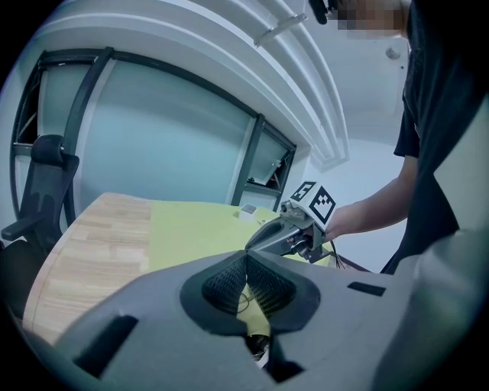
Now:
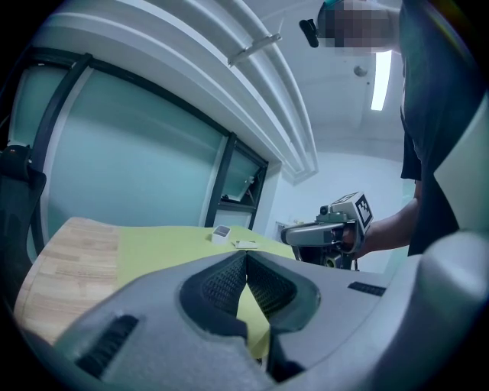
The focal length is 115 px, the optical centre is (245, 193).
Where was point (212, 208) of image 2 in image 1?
[239, 188]
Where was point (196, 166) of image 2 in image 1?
[225, 147]
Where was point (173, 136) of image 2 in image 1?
[202, 118]
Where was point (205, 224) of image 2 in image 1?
[232, 203]
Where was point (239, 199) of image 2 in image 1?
[265, 183]
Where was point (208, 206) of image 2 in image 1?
[235, 187]
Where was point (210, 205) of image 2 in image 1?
[237, 186]
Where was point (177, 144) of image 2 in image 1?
[206, 126]
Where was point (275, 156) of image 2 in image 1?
[304, 140]
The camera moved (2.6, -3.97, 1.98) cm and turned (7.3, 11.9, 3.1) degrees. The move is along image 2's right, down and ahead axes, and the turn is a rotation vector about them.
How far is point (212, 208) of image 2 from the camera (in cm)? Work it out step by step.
Match in image 1: (239, 188)
Lens distortion: small
Without the rotation = (239, 188) rotated by (-7.3, -11.9, -3.1) degrees = (214, 204)
Disparity in y = 204 - 208 = -4 px, too small to triangulate
Depth by eye: about 124.2 cm
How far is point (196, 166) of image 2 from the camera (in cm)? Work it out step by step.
Match in image 1: (225, 147)
Lens distortion: small
Without the rotation = (225, 147) rotated by (-7.3, -11.9, -3.1) degrees = (198, 163)
Disparity in y = 163 - 166 = -3 px, too small to triangulate
Depth by eye: about 111.4 cm
